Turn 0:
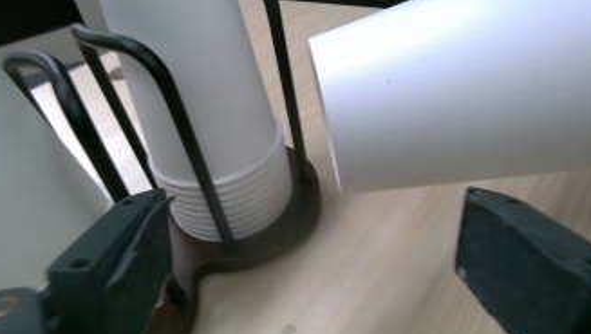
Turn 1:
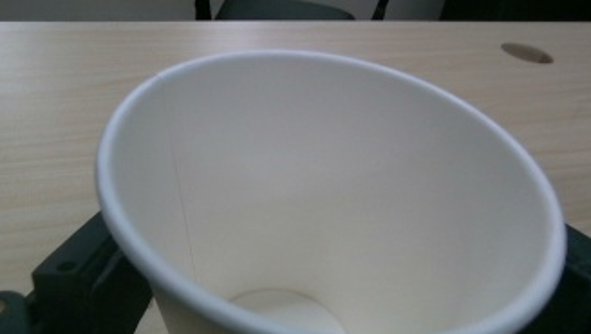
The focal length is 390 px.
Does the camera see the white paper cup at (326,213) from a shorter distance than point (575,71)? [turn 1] yes
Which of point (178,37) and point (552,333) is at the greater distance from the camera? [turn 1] point (178,37)
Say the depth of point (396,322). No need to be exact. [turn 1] approximately 11 cm
